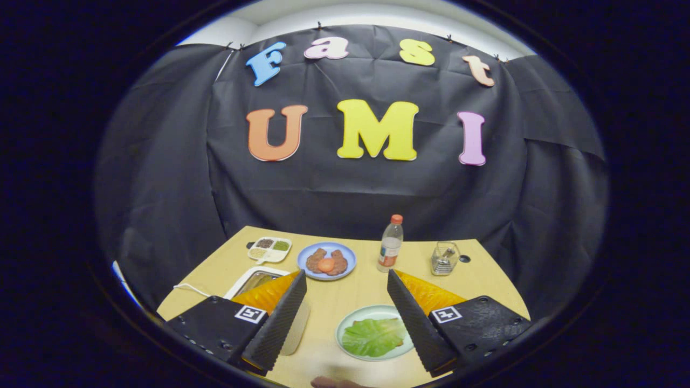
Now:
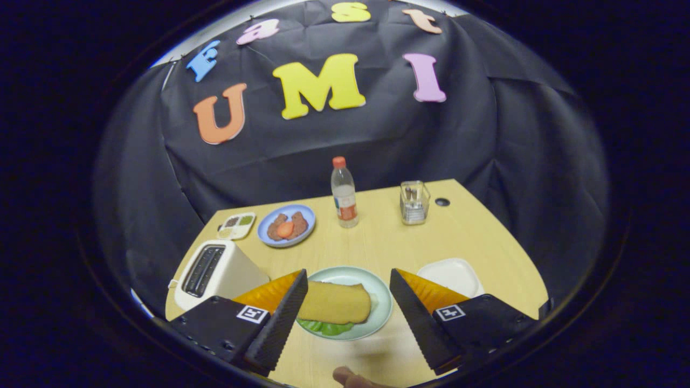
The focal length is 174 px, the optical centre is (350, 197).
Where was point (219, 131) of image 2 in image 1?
[270, 149]
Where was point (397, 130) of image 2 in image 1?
[437, 188]
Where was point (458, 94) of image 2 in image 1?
[495, 156]
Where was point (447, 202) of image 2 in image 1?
[468, 259]
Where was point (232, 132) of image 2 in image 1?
[283, 155]
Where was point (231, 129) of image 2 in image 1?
[283, 150]
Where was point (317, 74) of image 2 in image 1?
[379, 119]
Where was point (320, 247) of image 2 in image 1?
[358, 287]
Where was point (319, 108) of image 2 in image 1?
[373, 154]
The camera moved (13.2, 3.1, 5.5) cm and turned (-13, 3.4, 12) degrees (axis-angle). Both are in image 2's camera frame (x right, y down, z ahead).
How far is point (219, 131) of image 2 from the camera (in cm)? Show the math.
Same point in image 1: (270, 149)
Lens distortion: too large to triangulate
Depth by eye ≈ 58.6 cm
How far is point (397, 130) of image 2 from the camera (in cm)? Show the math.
Same point in image 1: (437, 188)
Lens distortion: too large to triangulate
Depth by eye ≈ 68.3 cm
